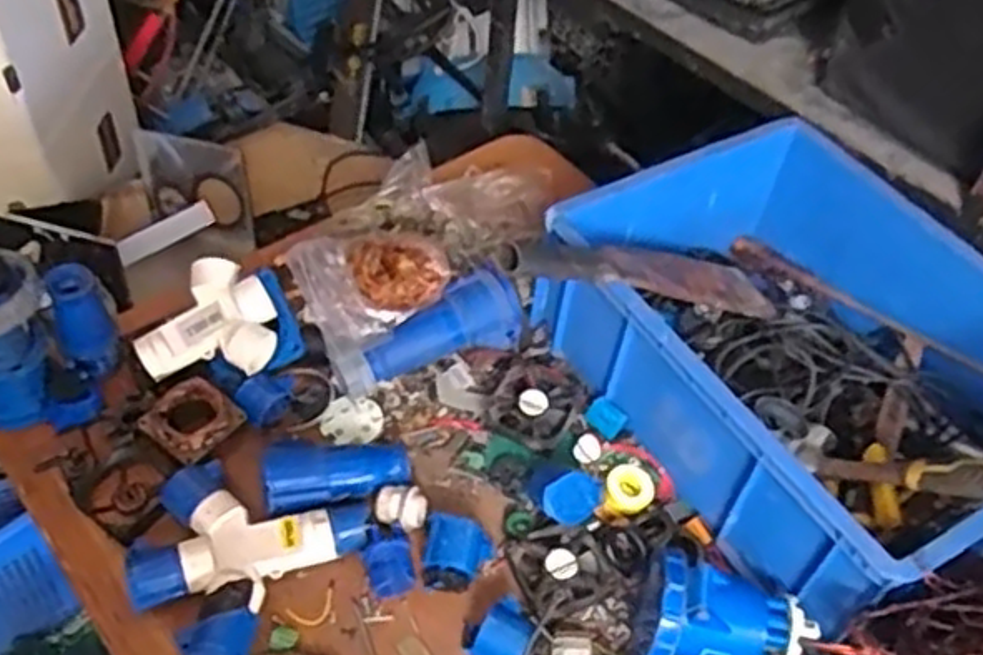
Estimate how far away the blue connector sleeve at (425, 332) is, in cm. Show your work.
Edges: (335, 361), (521, 307)
Actual size ≈ 20.3 cm
Size in the image = √((521 − 335)² + (361 − 307)²) = 194 px
Focal length ≈ 970 px
Depth = focal length × actual size ÷ size in the image = 970 × 20.3 ÷ 194 = 101.5 cm
